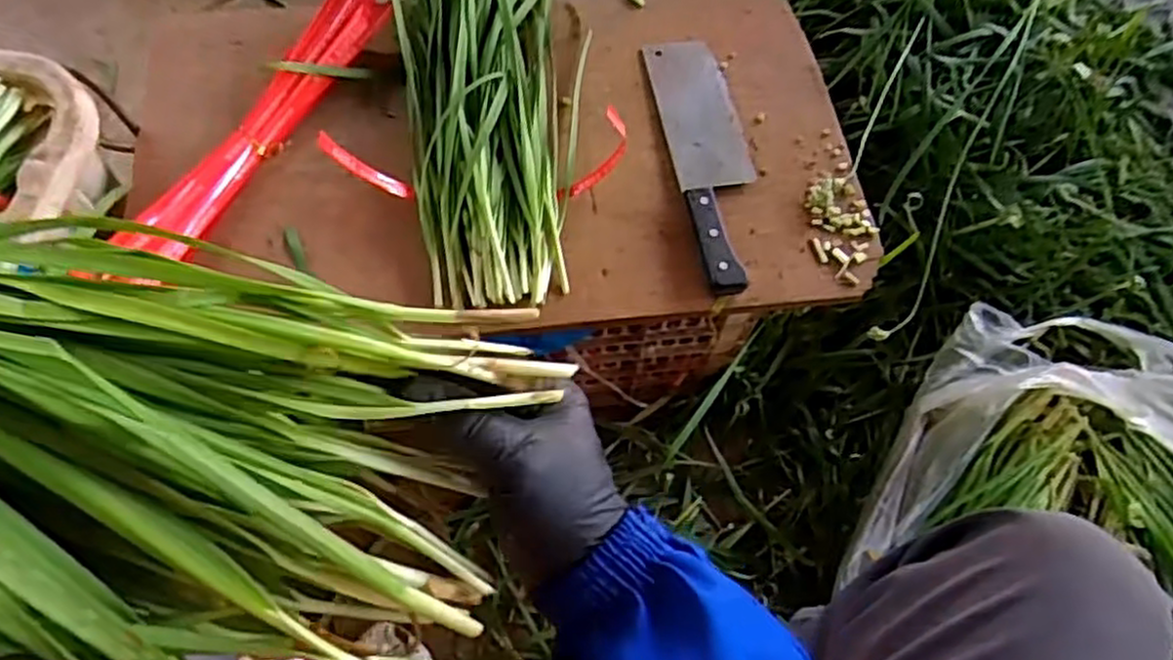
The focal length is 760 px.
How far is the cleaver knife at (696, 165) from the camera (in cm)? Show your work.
Opposite edges: (669, 42), (746, 288)
Physical size across the line of sight ≈ 22.0 cm
Apparent size = √((746 - 669)² + (288 - 42)²) = 258 px
Distance = focal length · physical size / apparent size = 760 · 22.0 / 258 = 64.8 cm
